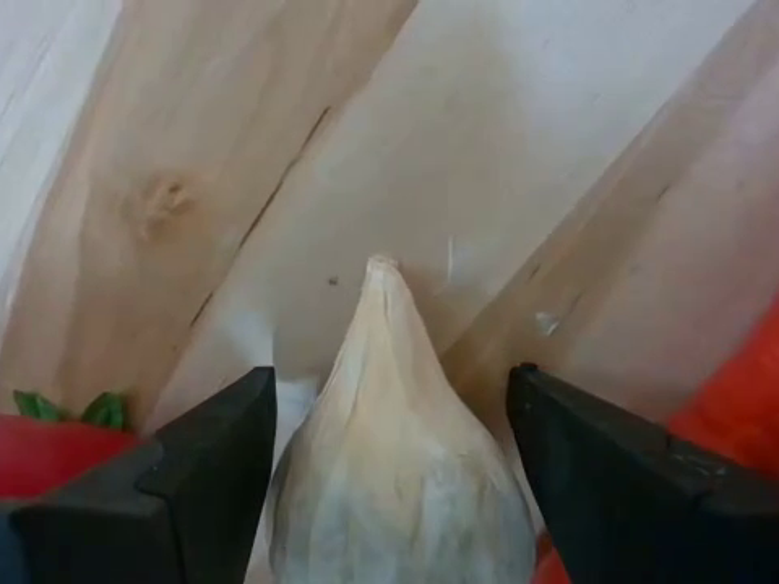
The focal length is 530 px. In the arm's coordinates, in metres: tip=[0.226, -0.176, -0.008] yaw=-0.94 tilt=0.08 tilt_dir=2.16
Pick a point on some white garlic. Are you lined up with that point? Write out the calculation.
White garlic: at (400, 508)
Spot straight below the gripper: (397, 388)
Gap right in the picture ≈ 0.000 m
Gap up in the picture ≈ -0.008 m
Picture right, in the arm's axes = (cos(yaw), sin(yaw)) = (cos(-0.94), sin(-0.94)) = (0.590, -0.808)
Picture up, in the arm's axes = (-sin(yaw), cos(yaw)) = (0.808, 0.590)
Move = gap right × picture right + gap up × picture up = 0.000 × (0.590, -0.808) + (-0.008) × (0.808, 0.590) = (-0.006, -0.005) m
New position = tip + move = (0.226, -0.176) + (-0.006, -0.005) = (0.220, -0.181) m
Distance to move = √((-0.006)² + (-0.005)²) = 0.008 m
Lined up (within 0.02 m)? 0.008 < 0.02, so yes
